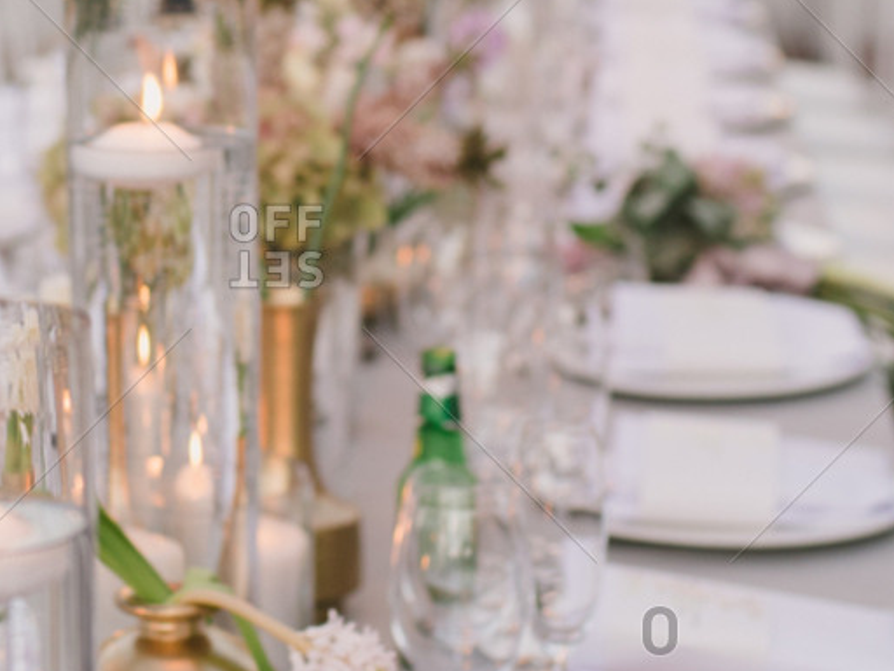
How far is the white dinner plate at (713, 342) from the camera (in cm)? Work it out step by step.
Edge pixels: (555, 344), (874, 344)
True span ≈ 31.0 cm
Span in the image = 874 − 555 = 319 px
Focal length ≈ 2710 px
Depth = focal length × true span / span in the image = 2710 × 31.0 / 319 = 263.4 cm
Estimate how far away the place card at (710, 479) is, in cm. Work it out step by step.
Edge pixels: (622, 448), (781, 448)
True span ≈ 13.4 cm
Span in the image = 781 − 622 = 159 px
Depth = focal length × true span / span in the image = 2710 × 13.4 / 159 = 228.4 cm
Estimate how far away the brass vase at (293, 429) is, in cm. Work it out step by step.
Edge pixels: (316, 286), (316, 614)
True span ≈ 26.3 cm
Span in the image = 614 − 286 = 328 px
Depth = focal length × true span / span in the image = 2710 × 26.3 / 328 = 217.3 cm
